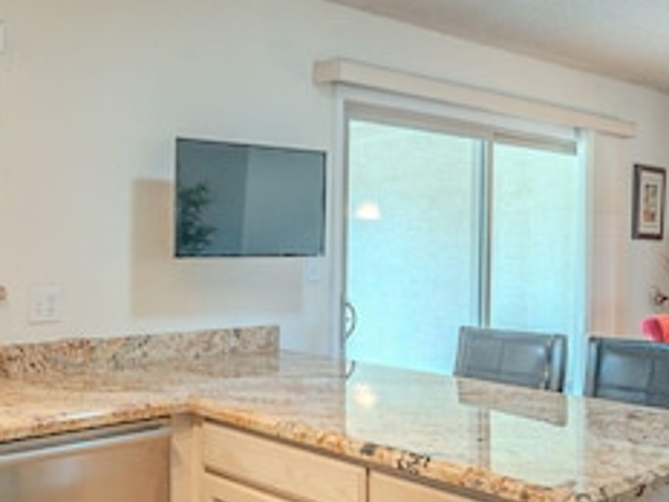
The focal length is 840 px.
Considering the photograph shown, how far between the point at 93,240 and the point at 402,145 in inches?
69.0

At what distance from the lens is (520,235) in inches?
188

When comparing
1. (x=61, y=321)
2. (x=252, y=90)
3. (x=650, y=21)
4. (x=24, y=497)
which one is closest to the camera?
(x=24, y=497)

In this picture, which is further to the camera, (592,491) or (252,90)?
(252,90)

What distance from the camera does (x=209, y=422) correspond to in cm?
223

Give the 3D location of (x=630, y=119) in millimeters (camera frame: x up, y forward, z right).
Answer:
(785, 5382, 1717)

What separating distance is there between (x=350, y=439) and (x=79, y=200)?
51.3 inches

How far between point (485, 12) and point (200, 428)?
232 centimetres

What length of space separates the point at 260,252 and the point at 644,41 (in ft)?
7.84

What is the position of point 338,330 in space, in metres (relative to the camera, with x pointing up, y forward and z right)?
(-0.33, 3.56, 0.00)

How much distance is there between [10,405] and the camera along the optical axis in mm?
2054

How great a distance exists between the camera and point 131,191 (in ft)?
9.09

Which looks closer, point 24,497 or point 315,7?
point 24,497

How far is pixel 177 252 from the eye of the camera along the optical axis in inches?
110

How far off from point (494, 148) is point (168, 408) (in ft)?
9.24

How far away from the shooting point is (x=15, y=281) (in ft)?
8.11

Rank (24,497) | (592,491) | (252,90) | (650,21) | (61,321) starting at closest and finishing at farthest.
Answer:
(592,491)
(24,497)
(61,321)
(252,90)
(650,21)

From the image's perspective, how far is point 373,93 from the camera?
368 centimetres

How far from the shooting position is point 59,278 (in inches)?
102

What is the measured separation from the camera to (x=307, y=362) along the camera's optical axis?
2938mm

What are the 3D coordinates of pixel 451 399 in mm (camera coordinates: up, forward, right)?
(-396, 2321, 293)

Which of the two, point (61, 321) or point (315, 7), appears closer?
point (61, 321)

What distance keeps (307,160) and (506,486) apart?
1.83 metres
